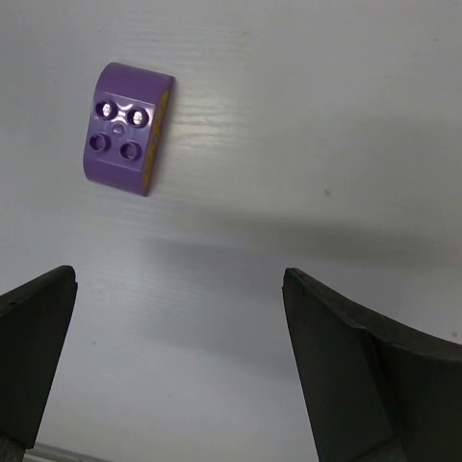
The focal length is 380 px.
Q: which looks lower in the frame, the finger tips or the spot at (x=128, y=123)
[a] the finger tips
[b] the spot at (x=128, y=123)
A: [a]
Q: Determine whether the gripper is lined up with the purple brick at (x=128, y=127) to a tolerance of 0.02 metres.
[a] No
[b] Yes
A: [a]
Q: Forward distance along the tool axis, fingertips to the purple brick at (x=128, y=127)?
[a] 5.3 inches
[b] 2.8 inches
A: [b]
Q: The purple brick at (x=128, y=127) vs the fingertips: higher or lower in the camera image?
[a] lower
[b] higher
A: [b]
